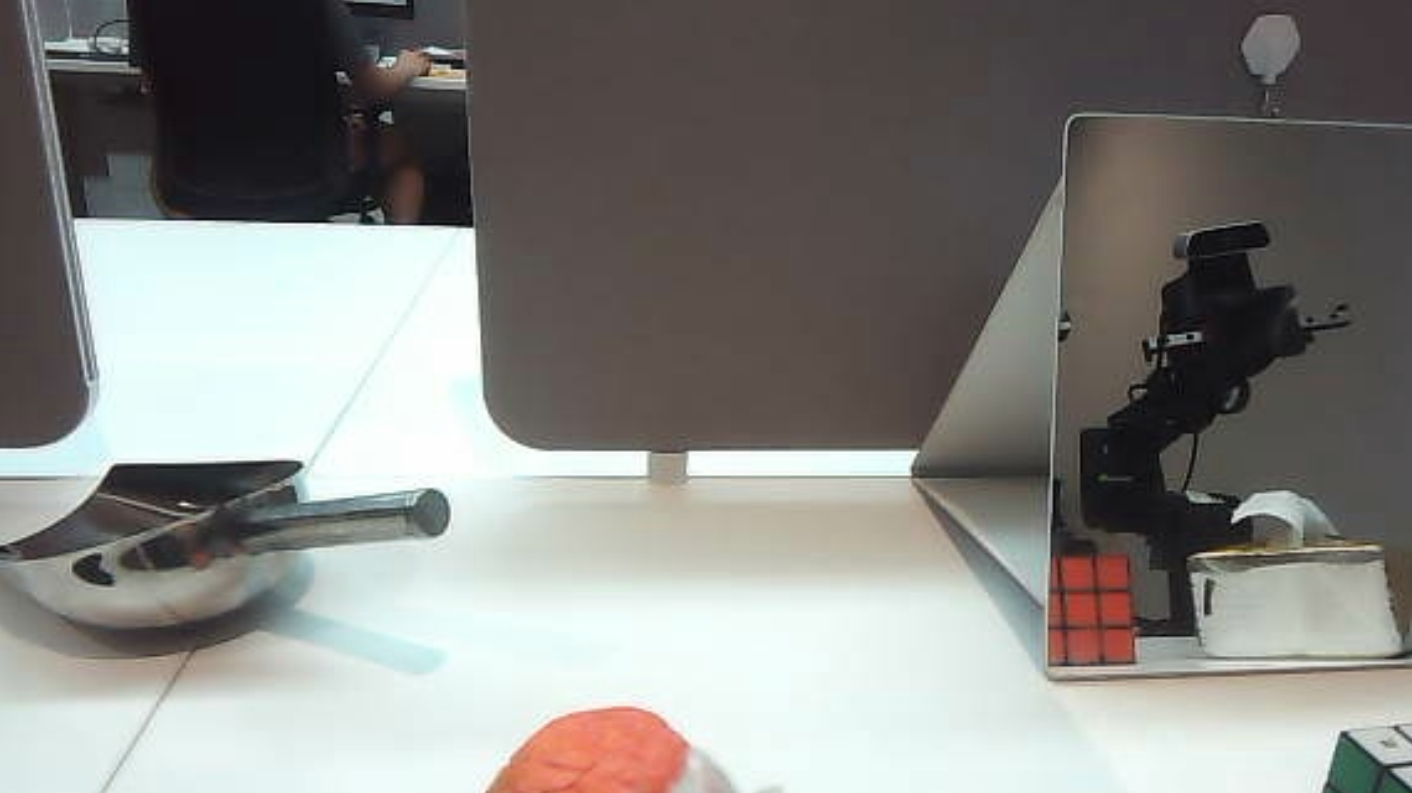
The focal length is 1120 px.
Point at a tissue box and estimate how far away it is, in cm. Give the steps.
Pixel: (1336, 595)
Edges: (1309, 546), (1311, 655)
Span in pixels = sqrt((1311 - 1309)**2 + (655 - 546)**2) = 109 px
Actual span ~ 4.8 cm
Distance = focal length * actual span / span in pixels = 1120 * 4.8 / 109 = 49.3 cm
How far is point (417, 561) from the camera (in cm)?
54.5
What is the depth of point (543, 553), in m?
0.56
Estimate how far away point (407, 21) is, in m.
3.89
